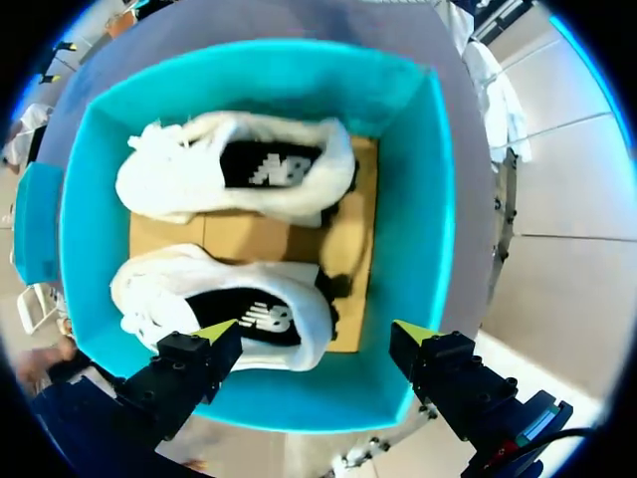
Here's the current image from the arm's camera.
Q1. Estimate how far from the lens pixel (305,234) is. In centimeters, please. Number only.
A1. 24.4

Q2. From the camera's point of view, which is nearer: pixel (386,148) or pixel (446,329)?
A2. pixel (386,148)

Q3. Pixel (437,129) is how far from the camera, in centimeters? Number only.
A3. 11.5

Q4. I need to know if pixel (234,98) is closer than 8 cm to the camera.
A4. no

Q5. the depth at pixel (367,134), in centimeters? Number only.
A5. 23.2

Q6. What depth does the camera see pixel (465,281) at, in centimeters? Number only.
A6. 26.9

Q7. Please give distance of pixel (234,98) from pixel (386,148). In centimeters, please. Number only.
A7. 17.7

